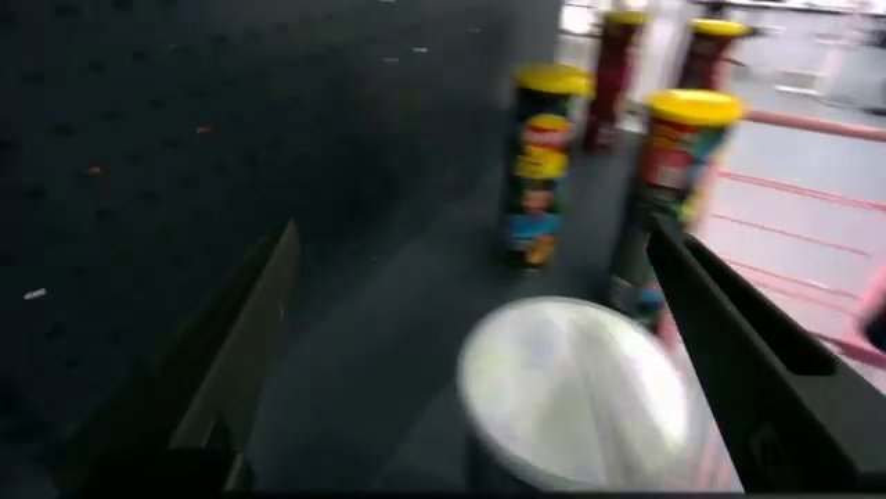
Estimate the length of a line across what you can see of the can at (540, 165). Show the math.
True size ≈ 20.8 cm
Endpoints: (524, 266), (557, 64)
Size in pixels = √((557 − 524)² + (266 − 64)²) = 205 px
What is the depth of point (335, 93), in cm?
39.7
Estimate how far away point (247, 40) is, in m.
0.311
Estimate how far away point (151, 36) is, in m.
0.259
